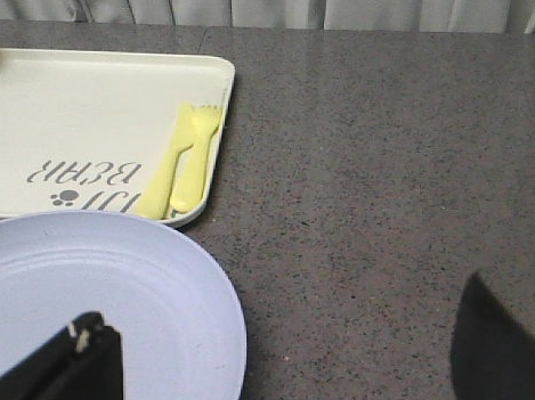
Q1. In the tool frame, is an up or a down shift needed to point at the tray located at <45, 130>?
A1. Down.

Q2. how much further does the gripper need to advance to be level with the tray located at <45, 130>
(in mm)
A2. 383 millimeters.

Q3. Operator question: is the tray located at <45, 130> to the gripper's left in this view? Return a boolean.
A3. True

